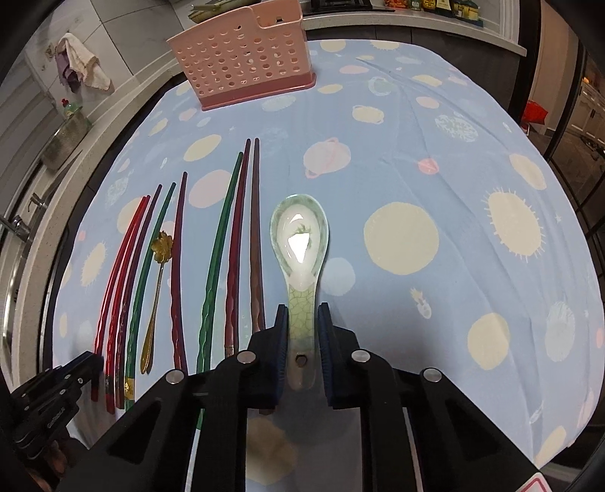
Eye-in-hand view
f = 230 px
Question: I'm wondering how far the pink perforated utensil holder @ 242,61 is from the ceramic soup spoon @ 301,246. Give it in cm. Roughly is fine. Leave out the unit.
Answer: 27

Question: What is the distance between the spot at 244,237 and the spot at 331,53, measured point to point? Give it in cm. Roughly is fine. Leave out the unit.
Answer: 42

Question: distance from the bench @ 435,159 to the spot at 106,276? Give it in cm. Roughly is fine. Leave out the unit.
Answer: 35

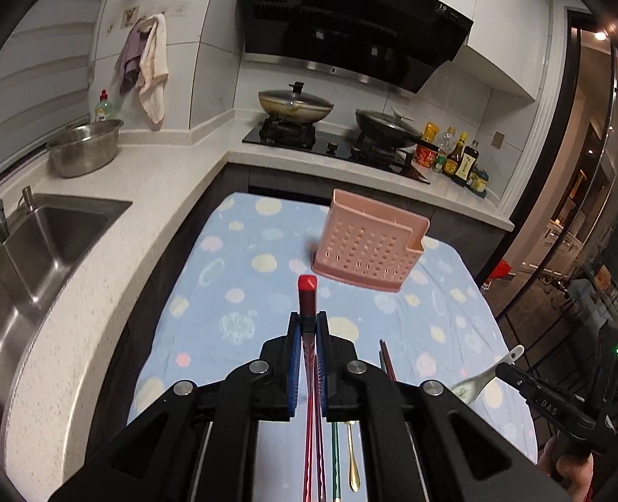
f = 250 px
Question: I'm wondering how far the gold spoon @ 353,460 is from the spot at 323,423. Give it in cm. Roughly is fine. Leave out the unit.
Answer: 6

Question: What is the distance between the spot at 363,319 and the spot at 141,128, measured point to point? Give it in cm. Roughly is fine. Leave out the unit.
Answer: 88

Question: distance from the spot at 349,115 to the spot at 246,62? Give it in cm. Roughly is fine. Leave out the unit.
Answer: 62

